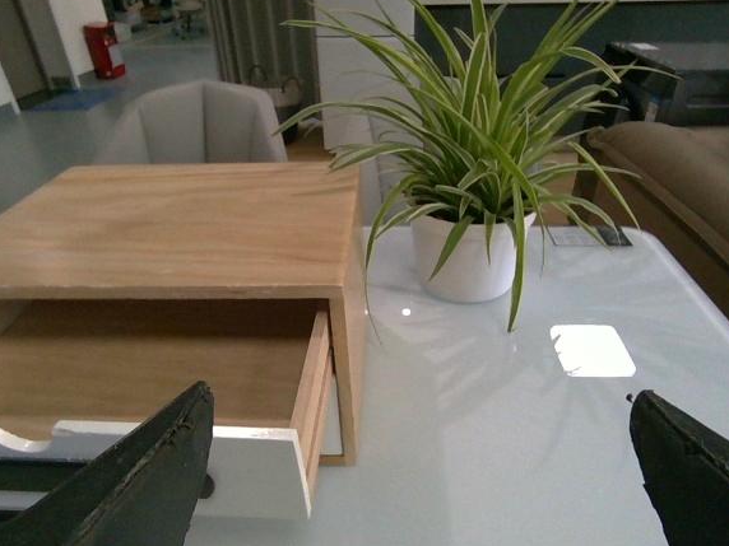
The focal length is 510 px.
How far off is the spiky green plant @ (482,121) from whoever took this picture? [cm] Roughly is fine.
Around 60 centimetres

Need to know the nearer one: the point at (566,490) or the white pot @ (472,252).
The point at (566,490)

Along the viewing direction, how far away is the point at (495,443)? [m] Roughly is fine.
Around 0.51 metres

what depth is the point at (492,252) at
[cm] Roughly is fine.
Around 64 centimetres

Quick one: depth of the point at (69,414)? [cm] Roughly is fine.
Around 39 centimetres

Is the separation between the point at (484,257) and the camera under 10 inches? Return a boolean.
False

